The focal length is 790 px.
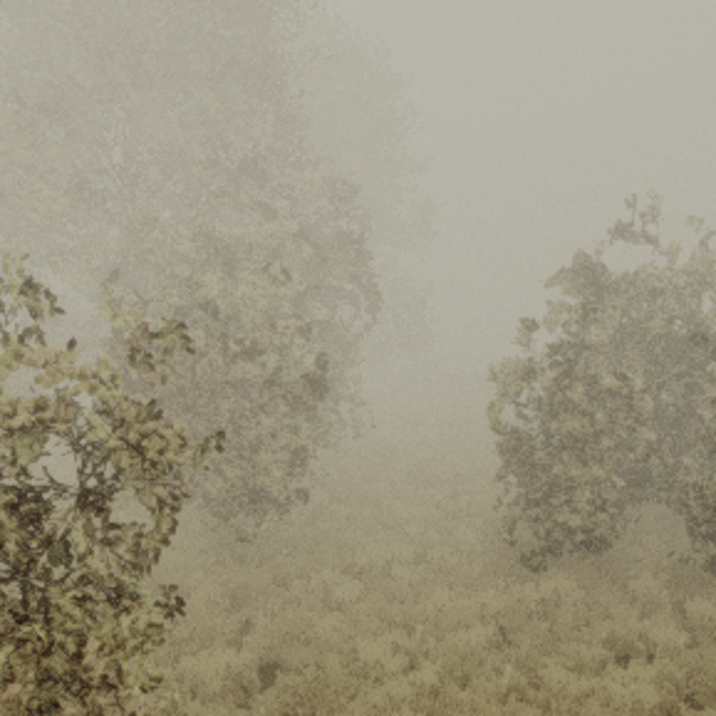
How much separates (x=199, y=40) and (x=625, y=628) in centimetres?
1451

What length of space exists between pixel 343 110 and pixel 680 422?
2316 cm

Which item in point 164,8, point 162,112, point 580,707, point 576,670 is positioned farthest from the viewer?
point 162,112

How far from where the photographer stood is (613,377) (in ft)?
33.3

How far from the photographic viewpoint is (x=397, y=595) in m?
10.4

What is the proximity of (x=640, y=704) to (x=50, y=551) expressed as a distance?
580 cm

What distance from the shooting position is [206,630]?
872cm

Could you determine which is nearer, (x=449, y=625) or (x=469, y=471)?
(x=449, y=625)

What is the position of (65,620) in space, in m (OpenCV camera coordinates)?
(-1.65, 1.54, 4.64)

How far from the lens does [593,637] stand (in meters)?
8.47

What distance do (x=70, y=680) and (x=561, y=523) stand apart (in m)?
7.73

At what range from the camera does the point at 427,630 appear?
9.16m

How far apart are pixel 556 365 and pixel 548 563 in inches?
123

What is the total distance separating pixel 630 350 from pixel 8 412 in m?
10.1

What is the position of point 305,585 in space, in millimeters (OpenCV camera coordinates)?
(-662, 3089, 10437)

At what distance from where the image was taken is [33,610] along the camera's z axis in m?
4.79

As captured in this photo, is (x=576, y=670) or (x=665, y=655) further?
(x=665, y=655)

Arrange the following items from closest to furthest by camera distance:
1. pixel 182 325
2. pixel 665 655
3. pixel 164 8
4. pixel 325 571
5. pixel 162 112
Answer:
pixel 182 325, pixel 665 655, pixel 325 571, pixel 164 8, pixel 162 112

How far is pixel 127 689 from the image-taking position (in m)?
4.37

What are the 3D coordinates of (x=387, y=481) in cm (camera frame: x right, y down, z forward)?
(70, 274, 1687)

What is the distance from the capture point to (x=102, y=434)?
13.4 ft

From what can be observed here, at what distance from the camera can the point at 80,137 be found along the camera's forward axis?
62.0 ft
